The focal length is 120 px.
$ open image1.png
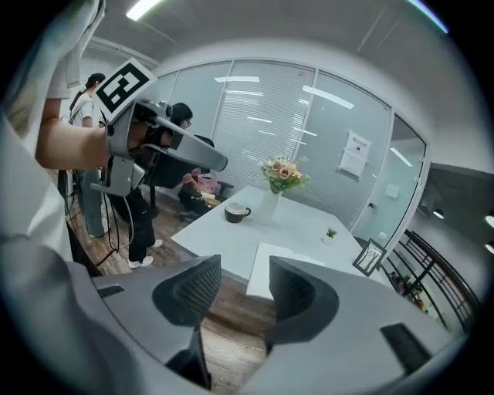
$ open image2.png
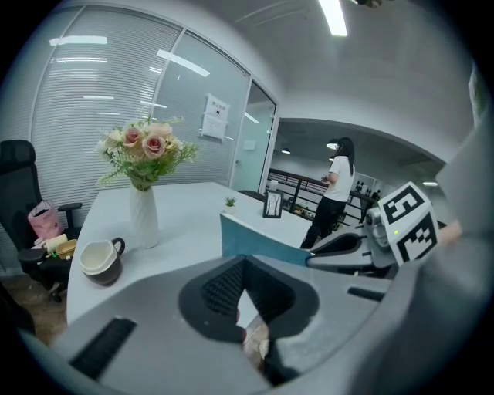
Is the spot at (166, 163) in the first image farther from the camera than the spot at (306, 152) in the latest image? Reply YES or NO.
NO
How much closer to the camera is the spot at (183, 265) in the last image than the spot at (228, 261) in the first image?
2.8 inches
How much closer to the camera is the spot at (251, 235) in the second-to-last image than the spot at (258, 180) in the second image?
76.8 inches
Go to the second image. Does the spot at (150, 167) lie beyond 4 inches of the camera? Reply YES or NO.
YES
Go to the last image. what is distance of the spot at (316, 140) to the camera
151.8 inches
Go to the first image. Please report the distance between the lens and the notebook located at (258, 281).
11.1 inches
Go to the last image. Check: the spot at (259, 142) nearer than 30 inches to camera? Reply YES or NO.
NO
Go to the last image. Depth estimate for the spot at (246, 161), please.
81.7 inches
